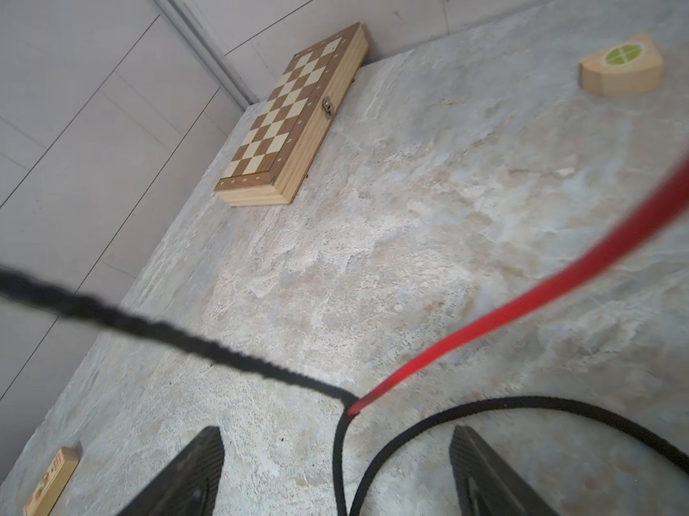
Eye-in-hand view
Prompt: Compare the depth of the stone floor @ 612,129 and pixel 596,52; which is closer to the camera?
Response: the stone floor @ 612,129

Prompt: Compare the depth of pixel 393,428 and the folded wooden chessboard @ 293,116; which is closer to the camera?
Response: pixel 393,428

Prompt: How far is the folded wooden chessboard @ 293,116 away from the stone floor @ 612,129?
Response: 28.5 cm

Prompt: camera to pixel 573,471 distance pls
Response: 11.4 cm

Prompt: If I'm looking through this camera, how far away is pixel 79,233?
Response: 44.1 cm

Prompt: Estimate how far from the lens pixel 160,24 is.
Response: 49.0 cm

